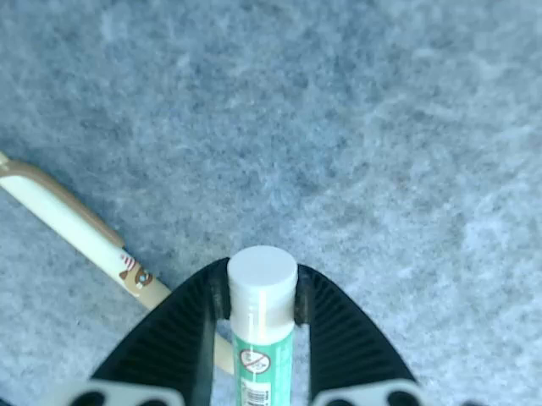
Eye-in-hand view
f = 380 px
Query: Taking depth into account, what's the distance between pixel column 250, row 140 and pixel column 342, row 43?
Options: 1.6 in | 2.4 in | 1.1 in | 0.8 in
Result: 1.6 in
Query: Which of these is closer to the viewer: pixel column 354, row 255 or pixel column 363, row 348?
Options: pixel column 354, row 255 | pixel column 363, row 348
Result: pixel column 363, row 348
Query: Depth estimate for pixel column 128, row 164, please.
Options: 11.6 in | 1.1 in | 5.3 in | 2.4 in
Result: 5.3 in
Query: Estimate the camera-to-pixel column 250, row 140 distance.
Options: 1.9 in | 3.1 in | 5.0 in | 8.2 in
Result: 5.0 in
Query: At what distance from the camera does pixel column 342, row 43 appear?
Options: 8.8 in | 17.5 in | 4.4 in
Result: 4.4 in
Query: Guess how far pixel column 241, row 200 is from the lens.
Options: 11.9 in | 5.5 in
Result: 5.5 in
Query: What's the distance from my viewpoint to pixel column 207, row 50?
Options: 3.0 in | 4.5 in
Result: 4.5 in
